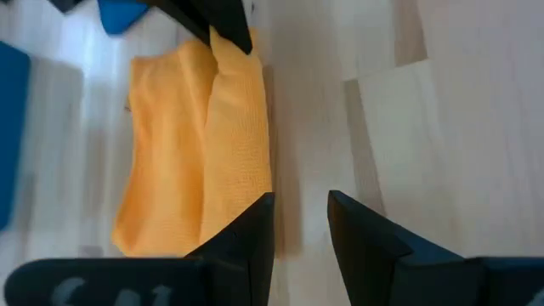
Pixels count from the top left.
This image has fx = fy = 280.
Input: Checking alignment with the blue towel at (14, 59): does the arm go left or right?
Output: Left.
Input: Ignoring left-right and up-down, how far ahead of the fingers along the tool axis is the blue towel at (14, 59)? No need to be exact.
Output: ~27 centimeters.
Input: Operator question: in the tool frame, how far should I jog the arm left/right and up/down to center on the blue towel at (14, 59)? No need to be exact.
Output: Left 35 centimeters and up 5 centimeters.
